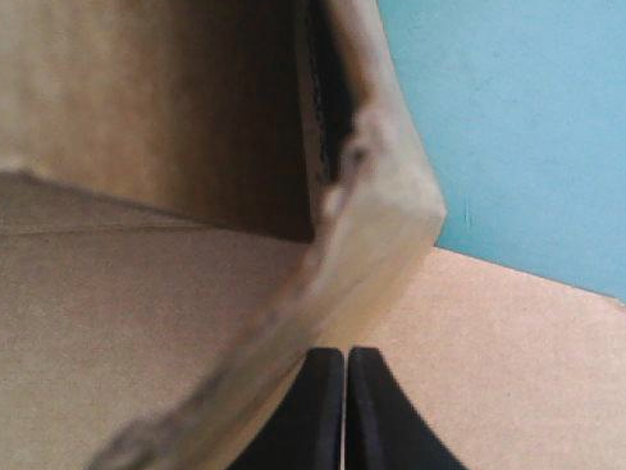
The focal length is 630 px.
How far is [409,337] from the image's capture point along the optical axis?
8.71 inches

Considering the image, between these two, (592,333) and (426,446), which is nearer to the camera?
(426,446)

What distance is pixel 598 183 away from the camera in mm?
209

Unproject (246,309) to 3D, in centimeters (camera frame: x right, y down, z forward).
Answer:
(-2.4, 2.7, 23.0)

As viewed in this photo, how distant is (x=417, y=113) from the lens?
0.724ft

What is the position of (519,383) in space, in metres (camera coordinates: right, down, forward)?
(0.070, 0.051, 0.214)

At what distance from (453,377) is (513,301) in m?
0.033

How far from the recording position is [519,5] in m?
0.214

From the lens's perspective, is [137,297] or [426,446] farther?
[137,297]

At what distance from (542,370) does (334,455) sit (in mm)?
148

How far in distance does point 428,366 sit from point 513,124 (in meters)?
0.089

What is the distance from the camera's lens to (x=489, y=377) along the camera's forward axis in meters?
0.216

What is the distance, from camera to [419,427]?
9.0cm

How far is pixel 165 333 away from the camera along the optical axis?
23.6cm

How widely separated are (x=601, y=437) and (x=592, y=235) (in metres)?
0.067

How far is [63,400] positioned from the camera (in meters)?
0.244

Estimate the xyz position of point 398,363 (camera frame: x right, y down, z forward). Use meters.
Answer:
(0.030, 0.045, 0.222)

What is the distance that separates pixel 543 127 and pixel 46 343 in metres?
0.197

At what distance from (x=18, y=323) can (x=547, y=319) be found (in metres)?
0.194

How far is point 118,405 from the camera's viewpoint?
0.240 metres
